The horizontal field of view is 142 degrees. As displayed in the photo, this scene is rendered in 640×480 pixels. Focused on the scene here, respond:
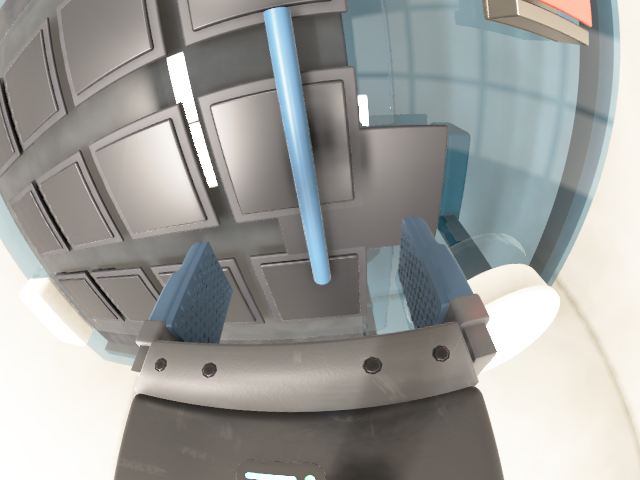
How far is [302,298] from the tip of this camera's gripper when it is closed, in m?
0.148

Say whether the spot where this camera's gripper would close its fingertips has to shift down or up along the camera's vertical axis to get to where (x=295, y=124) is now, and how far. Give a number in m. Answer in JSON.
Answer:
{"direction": "up", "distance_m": 0.081}

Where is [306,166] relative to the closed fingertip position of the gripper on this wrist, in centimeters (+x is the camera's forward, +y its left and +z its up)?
(3.7, 0.3, 5.9)

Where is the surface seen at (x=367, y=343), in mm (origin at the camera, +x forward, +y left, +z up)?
(62, -12, -27)

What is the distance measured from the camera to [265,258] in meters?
0.237

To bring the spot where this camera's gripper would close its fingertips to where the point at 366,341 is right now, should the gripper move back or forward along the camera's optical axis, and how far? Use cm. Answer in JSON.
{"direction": "back", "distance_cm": 6.8}

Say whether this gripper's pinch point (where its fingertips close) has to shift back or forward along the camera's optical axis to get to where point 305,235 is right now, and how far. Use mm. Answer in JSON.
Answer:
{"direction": "forward", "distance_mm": 77}

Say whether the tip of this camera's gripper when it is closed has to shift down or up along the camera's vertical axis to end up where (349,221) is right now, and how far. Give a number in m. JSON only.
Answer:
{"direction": "up", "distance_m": 0.025}

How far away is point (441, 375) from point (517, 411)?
1.332 m

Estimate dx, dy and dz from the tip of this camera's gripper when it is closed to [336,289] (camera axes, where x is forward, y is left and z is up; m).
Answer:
(0.130, -0.023, -0.041)

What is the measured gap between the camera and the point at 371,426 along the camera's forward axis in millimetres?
44

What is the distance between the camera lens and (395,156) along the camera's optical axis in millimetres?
179

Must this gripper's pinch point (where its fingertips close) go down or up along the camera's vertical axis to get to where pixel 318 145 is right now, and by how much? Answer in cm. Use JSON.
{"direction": "up", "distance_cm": 7.5}

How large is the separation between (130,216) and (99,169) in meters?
0.056

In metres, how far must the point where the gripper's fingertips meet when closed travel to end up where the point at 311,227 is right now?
0.069

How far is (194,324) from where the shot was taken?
0.321 ft

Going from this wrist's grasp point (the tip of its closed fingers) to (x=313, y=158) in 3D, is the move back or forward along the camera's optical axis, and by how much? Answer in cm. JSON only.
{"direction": "forward", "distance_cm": 4.6}

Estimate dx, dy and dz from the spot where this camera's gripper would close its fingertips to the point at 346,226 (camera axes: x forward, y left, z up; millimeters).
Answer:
(86, -29, 21)

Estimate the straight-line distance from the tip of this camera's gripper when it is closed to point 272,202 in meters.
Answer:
0.083

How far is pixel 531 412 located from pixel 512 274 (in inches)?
44.31
